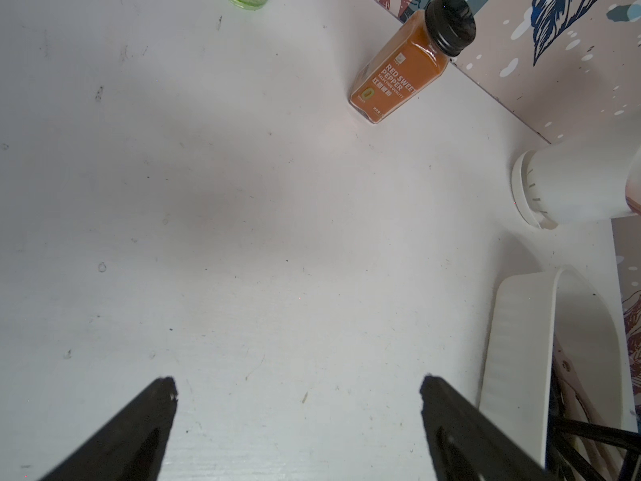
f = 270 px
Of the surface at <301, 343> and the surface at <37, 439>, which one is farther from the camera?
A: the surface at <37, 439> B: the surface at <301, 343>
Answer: B: the surface at <301, 343>
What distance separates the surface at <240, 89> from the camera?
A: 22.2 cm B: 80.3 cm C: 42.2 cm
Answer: A: 22.2 cm
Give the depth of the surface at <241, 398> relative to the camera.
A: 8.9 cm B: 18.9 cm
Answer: B: 18.9 cm
